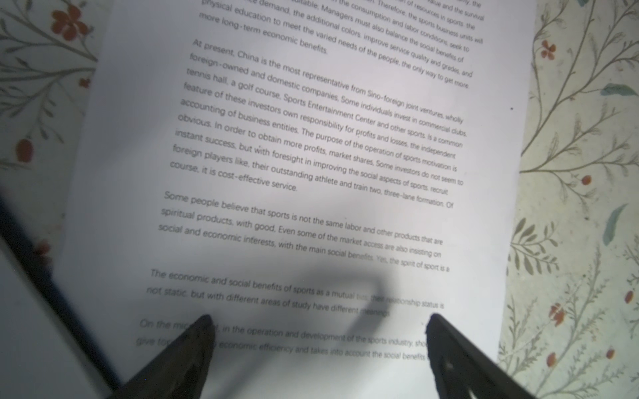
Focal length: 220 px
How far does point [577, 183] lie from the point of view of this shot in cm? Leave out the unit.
14.0
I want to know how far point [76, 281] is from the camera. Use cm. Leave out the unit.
8.9
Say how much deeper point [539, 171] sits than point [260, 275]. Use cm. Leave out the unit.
3.2
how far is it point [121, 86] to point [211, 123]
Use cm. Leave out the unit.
3.7
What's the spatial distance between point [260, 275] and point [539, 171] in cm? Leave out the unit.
16.9
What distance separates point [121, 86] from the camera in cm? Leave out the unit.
9.4
